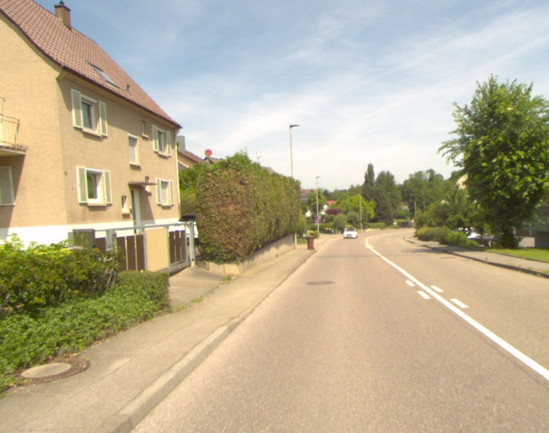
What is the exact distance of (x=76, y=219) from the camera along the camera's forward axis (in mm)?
16502

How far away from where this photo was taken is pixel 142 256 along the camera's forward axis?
37.0 feet

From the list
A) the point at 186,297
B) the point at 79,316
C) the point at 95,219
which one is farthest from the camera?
the point at 95,219

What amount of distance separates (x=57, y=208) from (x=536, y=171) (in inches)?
817

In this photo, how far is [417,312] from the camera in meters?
8.29

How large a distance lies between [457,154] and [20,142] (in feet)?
64.3

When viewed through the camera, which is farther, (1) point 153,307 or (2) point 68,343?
(1) point 153,307

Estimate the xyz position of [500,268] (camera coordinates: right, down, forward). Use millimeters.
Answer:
(8634, 1970, 15132)

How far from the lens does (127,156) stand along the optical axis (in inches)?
801

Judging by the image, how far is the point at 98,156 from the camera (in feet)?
59.5

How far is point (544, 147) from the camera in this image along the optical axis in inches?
758

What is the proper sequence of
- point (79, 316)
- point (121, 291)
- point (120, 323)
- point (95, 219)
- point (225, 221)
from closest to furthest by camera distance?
point (79, 316)
point (120, 323)
point (121, 291)
point (225, 221)
point (95, 219)

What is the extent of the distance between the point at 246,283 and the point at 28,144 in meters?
9.09

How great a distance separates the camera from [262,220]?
1632 centimetres

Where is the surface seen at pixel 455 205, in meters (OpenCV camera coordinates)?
(13.57, -0.77, 30.28)

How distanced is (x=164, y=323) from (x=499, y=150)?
18905 mm

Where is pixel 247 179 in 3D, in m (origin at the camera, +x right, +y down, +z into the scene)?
(-0.74, -1.18, 14.18)

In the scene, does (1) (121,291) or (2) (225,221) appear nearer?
(1) (121,291)

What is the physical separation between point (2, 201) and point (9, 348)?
42.0 feet

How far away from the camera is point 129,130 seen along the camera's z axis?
2071 cm

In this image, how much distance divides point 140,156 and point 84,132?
4.28 metres

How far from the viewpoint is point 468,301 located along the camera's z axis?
9.17m
